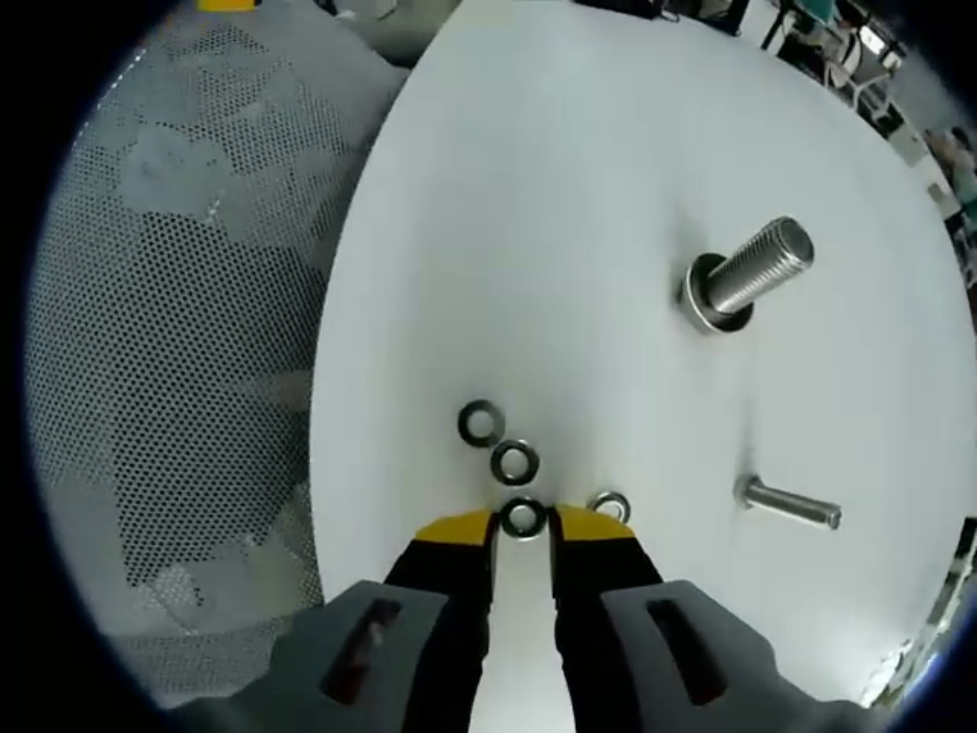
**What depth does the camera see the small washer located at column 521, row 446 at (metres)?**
0.126

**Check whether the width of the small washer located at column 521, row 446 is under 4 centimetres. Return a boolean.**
true

